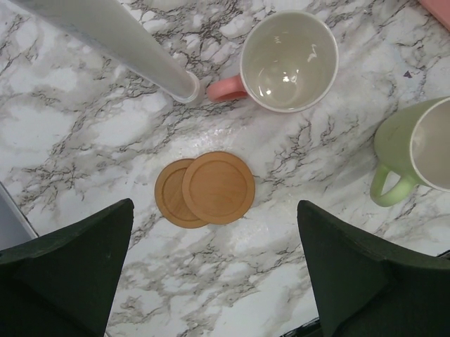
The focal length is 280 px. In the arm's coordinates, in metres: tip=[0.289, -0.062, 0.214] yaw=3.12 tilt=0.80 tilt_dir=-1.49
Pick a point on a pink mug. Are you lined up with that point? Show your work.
Pink mug: at (290, 59)
Spot straight below the gripper: (237, 175)
Error right in the image ≈ 0.059 m
Error up in the image ≈ 0.129 m
Image right, in the arm's axes = (cos(yaw), sin(yaw)) = (cos(3.12), sin(3.12)) = (-1.000, 0.022)
Image up, in the arm's axes = (-sin(yaw), cos(yaw)) = (-0.022, -1.000)
Move = error right × image right + error up × image up = 0.059 × (-1.000, 0.022) + 0.129 × (-0.022, -1.000) = (-0.062, -0.128) m
New position = tip + move = (0.289, -0.062) + (-0.062, -0.128) = (0.227, -0.190) m
Distance to move = √((-0.062)² + (-0.128)²) = 0.142 m
Lined up (within 0.02 m)? 0.142 ≥ 0.02, so no
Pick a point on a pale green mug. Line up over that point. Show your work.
Pale green mug: at (403, 133)
Spot straight below the gripper: (237, 175)
Error right in the image ≈ 0.152 m
Error up in the image ≈ 0.045 m
Image right, in the arm's axes = (cos(yaw), sin(yaw)) = (cos(3.12), sin(3.12)) = (-1.000, 0.022)
Image up, in the arm's axes = (-sin(yaw), cos(yaw)) = (-0.022, -1.000)
Move = error right × image right + error up × image up = 0.152 × (-1.000, 0.022) + 0.045 × (-0.022, -1.000) = (-0.153, -0.042) m
New position = tip + move = (0.289, -0.062) + (-0.153, -0.042) = (0.136, -0.104) m
Distance to move = √((-0.153)² + (-0.042)²) = 0.159 m
Lined up already (within 0.02 m)? 0.159 ≥ 0.02, so no
